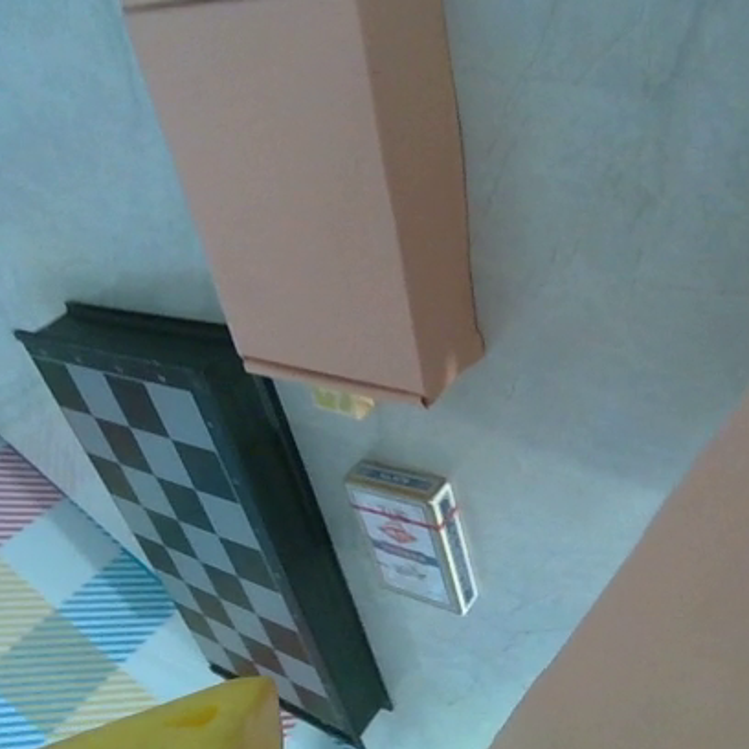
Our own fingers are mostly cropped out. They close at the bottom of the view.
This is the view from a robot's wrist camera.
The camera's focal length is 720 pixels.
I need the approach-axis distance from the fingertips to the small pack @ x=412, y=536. About 26 cm along the axis.
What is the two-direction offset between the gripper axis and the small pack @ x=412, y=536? You'd move 1 cm to the left and 14 cm down.
